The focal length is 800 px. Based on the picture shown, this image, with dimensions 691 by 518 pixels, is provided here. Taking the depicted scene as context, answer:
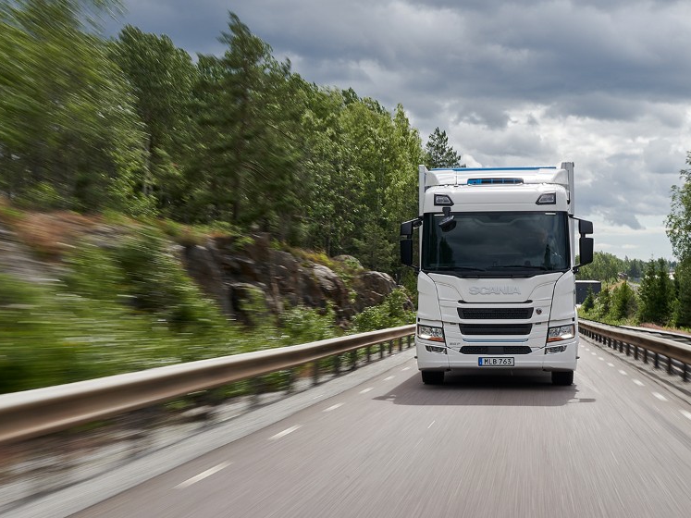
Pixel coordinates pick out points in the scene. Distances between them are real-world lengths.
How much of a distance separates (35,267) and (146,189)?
39.5 meters

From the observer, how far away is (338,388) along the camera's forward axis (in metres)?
12.9

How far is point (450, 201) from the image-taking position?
13.4m

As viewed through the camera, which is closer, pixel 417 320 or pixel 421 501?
pixel 421 501

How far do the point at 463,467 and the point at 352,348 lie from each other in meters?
10.0

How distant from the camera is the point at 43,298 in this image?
940 cm

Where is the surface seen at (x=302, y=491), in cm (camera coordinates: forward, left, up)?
(559, 30, -163)

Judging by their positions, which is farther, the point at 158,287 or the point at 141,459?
the point at 158,287

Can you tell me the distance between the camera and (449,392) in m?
12.6

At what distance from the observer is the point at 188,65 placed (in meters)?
58.5

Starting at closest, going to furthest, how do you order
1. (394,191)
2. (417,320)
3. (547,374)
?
1. (417,320)
2. (547,374)
3. (394,191)

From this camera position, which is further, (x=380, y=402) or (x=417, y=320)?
(x=417, y=320)

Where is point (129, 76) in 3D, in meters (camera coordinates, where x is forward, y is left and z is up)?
(53.51, 14.66, 12.43)

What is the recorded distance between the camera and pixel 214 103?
37479 millimetres

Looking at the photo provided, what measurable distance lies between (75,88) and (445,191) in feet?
30.6

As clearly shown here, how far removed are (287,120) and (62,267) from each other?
27051 mm

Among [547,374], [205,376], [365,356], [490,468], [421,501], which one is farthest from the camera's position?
[365,356]

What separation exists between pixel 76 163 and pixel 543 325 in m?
16.4

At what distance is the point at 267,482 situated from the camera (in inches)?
230

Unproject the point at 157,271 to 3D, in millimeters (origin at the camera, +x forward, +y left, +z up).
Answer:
(14983, 3568, -237)

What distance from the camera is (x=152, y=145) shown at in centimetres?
5248

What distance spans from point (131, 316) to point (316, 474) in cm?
645

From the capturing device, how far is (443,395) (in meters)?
12.1
